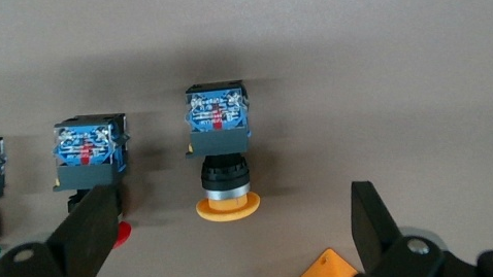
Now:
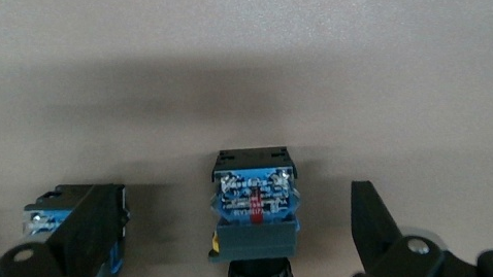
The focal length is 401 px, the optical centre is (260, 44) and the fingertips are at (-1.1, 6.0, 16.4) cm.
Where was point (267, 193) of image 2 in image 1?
[223, 108]
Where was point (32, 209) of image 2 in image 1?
[60, 126]
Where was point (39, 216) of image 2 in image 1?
[65, 131]
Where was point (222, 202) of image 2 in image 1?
[192, 115]
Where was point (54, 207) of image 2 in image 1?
[74, 125]
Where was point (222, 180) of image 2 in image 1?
[191, 100]
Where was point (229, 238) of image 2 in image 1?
[199, 141]
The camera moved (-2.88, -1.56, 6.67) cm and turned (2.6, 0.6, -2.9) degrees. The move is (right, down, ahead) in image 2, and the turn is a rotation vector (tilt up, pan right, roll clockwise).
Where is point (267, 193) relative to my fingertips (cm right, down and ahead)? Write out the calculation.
Match in image 1: (223, 108)
Lens distortion: small
Corrected for the turn = (223, 108) rotated by (-2.6, -0.6, 2.9) degrees = (215, 125)
Shift in y = 125 - 193 = -68 px
Pixels from centre = 125 - 44 = 81 px
Depth = (focal length × move down - pixels from centre × move ahead) / shift = (401 × (-1.56) - 81 × 6.67) / (-68) = (-625.56 - 540.27) / (-68) = -1165.83 / (-68) = 17.1 cm
Right of the camera = (x - centre x) × depth / focal length = (267 - 260) × 17.1 / 401 = 0.3 cm
Down from the camera = (y - centre y) × depth / focal length = (193 - 44) × 17.1 / 401 = 6.4 cm
From the fingertips = (right, down, depth) - fingertips = (0.3, 6.4, 17.1) - (-1.1, 6.0, 16.4) = (1.4, 0.4, 0.7) cm
Between the fingers? maybe
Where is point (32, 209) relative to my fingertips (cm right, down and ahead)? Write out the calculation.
Match in image 1: (60, 126)
Lens distortion: small
Corrected for the turn = (60, 126) rotated by (-2.6, -0.6, 2.9) degrees = (48, 135)
Shift in y = 135 - 209 = -74 px
Pixels from centre = 135 - 44 = 91 px
Depth = (focal length × move down - pixels from centre × move ahead) / shift = (401 × (-1.56) - 91 × 6.67) / (-74) = (-625.56 - 606.97) / (-74) = -1232.53 / (-74) = 16.7 cm
Right of the camera ≈ -9.7 cm
Down from the camera ≈ 6.9 cm
From the fingertips = (right, down, depth) - fingertips = (-9.7, 6.9, 16.7) - (-1.1, 6.0, 16.4) = (-8.6, 0.9, 0.3) cm
Between the fingers? no
